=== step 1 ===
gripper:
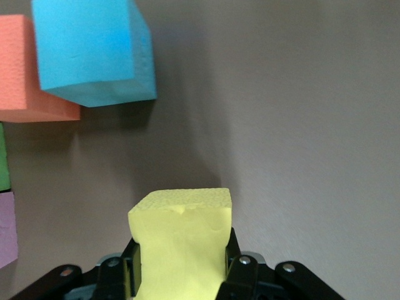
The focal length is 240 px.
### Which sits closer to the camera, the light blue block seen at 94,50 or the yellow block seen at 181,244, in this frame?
The closer one is the yellow block.

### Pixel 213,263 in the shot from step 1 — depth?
Roughly 12.9 cm.

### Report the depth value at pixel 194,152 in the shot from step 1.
20.7 cm or so.

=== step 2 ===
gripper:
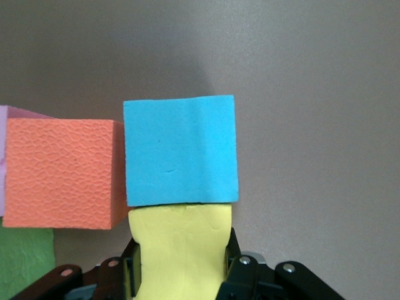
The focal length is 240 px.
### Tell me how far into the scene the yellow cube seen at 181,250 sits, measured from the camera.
About 13.0 cm.

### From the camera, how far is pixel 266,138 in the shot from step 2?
Approximately 19.1 cm.

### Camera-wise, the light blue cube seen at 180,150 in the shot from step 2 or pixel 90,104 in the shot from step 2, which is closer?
The closer one is the light blue cube seen at 180,150 in the shot from step 2.

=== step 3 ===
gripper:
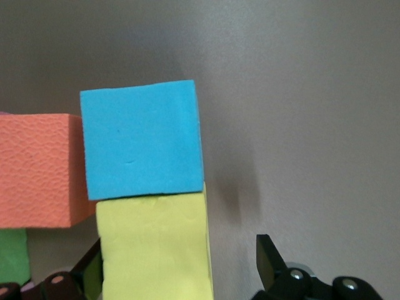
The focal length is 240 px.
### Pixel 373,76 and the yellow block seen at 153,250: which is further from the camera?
Pixel 373,76.

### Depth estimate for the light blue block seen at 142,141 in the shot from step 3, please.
The camera is 12.6 cm from the light blue block seen at 142,141 in the shot from step 3.

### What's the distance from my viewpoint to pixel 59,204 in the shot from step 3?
Estimated at 12.4 cm.

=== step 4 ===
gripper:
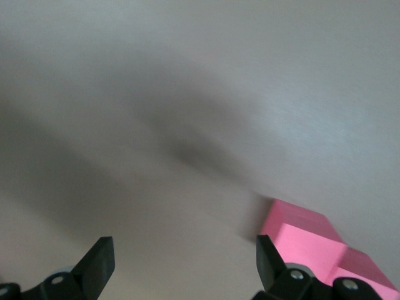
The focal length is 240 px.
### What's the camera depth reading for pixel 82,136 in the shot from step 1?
Roughly 21.2 cm from the viewpoint.

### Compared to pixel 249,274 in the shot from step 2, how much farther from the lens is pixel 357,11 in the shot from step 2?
By about 8.9 cm.

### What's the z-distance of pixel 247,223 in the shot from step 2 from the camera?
Maybe 19.0 cm.

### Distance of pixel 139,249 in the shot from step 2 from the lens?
Somewhere near 13.4 cm.

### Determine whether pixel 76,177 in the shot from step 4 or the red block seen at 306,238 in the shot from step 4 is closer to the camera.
The closer one is the red block seen at 306,238 in the shot from step 4.

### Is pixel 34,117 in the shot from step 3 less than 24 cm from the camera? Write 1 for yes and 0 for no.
1

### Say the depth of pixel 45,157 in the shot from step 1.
21.3 cm.

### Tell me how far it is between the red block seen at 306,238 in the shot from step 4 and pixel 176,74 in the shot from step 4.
Around 21.4 cm.

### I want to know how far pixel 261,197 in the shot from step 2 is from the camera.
19.0 cm or so.

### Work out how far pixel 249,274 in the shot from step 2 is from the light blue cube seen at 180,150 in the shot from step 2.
About 6.8 cm.

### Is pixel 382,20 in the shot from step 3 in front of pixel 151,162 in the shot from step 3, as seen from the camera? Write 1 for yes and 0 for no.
0

